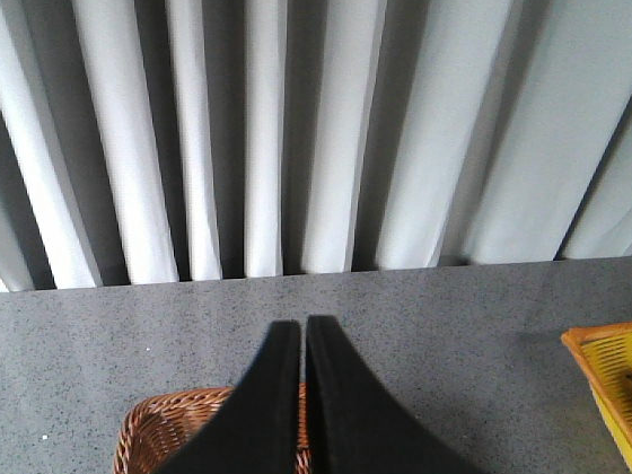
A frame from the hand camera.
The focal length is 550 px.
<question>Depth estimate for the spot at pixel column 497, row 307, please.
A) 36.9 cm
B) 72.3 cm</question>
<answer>B</answer>
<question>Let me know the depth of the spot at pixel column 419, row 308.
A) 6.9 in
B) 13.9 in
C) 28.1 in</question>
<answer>C</answer>
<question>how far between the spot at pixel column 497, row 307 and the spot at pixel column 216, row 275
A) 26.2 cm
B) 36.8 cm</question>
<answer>B</answer>
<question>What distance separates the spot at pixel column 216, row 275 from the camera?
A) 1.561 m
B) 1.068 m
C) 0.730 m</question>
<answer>C</answer>
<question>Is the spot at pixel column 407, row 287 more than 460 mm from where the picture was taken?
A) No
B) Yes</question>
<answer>B</answer>
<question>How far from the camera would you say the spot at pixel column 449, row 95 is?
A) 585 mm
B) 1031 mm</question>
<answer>A</answer>
